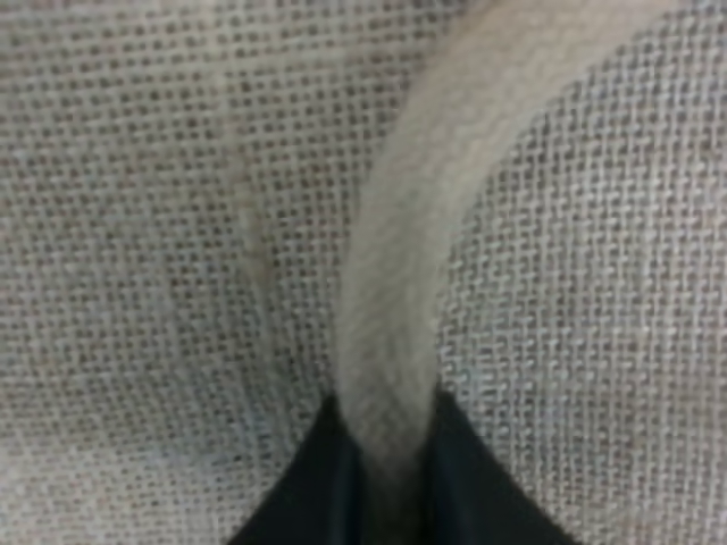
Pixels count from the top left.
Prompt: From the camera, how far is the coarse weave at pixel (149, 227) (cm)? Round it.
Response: 11 centimeters, roughly.

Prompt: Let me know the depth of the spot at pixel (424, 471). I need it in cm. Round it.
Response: It's roughly 9 centimeters from the lens.

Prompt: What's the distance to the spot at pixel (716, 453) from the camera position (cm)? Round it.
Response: The spot at pixel (716, 453) sits about 12 centimeters away.

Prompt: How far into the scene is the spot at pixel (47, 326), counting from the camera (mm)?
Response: The depth is 112 millimeters.

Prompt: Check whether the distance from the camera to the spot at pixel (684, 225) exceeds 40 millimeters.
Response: Yes

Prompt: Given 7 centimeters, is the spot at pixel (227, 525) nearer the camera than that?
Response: No

